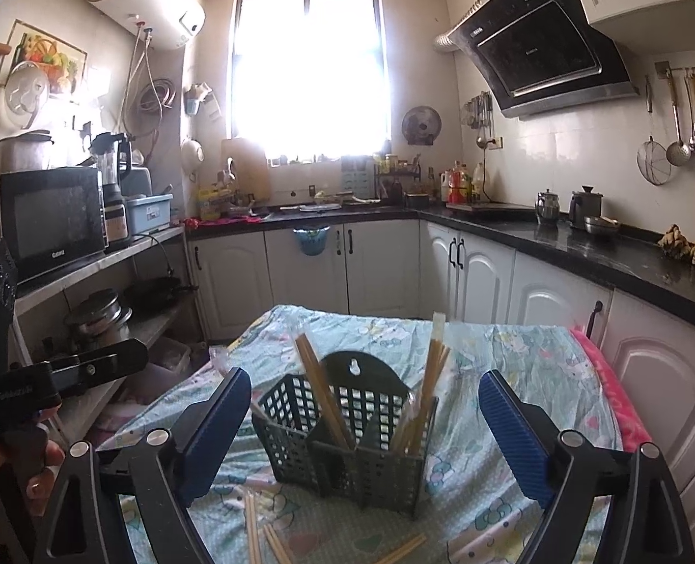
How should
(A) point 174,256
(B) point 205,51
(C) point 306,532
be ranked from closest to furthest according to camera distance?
(C) point 306,532, (A) point 174,256, (B) point 205,51

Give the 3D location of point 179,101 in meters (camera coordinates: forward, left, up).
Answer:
(1.473, 1.038, 1.098)

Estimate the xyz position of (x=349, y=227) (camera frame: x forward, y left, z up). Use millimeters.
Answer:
(1594, -9, 283)

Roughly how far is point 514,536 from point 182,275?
1714 millimetres

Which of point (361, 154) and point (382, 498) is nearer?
point (382, 498)

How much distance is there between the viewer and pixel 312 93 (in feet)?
6.301

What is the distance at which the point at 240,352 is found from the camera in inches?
24.81

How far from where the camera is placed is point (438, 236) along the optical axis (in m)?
1.438

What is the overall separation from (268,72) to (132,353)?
7.704ft

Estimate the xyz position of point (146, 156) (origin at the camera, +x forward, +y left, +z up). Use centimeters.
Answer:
(145.1, 118.3, 73.5)

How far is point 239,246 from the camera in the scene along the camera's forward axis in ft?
5.063

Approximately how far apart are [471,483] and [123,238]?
3.940 ft

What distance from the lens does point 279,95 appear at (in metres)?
1.897

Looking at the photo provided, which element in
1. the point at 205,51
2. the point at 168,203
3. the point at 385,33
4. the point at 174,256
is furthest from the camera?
the point at 385,33

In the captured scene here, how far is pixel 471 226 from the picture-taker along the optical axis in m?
1.075

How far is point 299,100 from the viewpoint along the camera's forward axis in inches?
75.74

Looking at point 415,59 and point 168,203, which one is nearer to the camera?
point 168,203

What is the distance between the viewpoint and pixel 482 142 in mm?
1758

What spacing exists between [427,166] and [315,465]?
83.10 inches

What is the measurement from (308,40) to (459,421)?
8.190ft

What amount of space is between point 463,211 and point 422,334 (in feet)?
2.673

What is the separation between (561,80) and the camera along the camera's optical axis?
872mm

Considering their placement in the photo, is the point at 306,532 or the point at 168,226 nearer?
the point at 306,532
